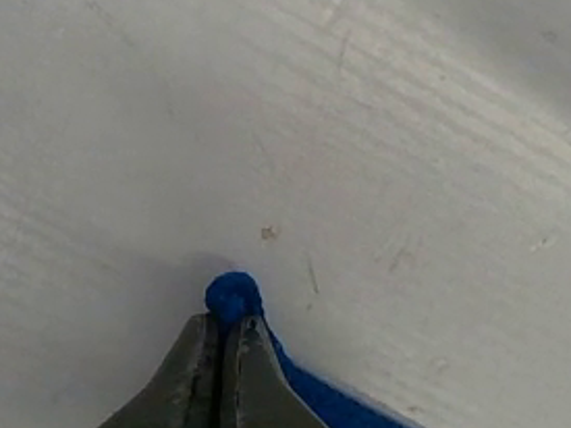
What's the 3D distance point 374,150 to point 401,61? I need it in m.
0.017 meters.
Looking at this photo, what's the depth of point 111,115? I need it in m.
0.146 meters.
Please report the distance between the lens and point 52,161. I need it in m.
0.147 meters.
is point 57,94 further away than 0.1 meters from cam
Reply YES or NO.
YES.
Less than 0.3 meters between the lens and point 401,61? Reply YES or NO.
YES.
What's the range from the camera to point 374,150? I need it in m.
0.152 meters.
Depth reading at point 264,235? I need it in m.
0.153 meters.
